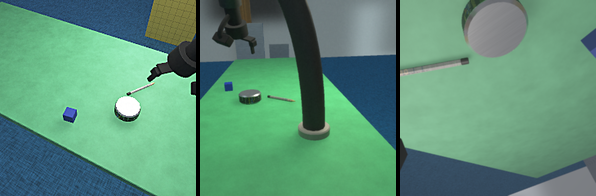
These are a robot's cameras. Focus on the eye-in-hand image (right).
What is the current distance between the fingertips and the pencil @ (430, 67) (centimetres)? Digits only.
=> 24.0
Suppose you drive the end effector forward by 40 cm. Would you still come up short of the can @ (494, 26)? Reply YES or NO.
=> NO
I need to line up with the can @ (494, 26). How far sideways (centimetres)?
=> 0.4 to the left
